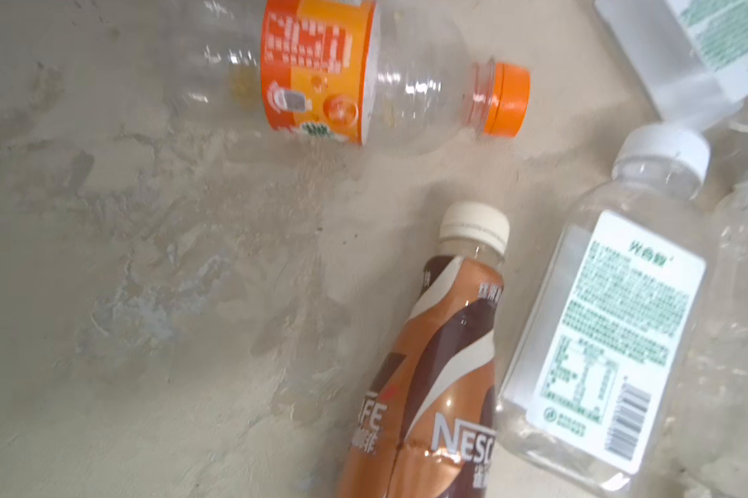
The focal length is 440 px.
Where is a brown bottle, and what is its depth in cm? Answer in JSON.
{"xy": [422, 442], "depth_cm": 15.7}
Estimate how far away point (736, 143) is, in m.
0.217
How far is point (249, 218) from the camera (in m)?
0.217
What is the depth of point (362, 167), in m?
0.226
